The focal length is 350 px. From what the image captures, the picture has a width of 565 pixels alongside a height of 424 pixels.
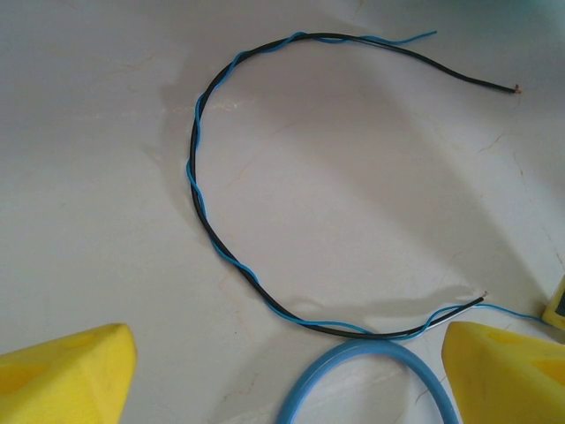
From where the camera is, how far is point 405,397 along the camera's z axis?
0.21 m

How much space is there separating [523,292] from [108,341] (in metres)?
0.28

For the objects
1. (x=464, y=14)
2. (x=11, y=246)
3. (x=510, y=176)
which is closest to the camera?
(x=11, y=246)

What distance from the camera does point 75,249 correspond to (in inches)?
6.90

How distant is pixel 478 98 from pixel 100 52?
0.920ft

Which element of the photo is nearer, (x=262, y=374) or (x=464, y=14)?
(x=262, y=374)

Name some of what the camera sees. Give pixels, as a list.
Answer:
- blue cable (198, 191)

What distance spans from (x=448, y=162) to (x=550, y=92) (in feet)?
0.49

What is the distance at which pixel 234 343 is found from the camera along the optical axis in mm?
190

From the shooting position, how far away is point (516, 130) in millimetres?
290

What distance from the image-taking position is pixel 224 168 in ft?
0.68

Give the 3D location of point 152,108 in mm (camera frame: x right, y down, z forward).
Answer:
(-76, -60, 201)

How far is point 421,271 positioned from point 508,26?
25.0 cm

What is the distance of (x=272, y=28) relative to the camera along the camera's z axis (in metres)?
0.24

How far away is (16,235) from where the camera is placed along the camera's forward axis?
6.65 inches

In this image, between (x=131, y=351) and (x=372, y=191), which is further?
(x=372, y=191)

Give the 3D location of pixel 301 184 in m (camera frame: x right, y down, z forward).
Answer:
(0.012, -0.017, 0.220)

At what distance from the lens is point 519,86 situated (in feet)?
0.99
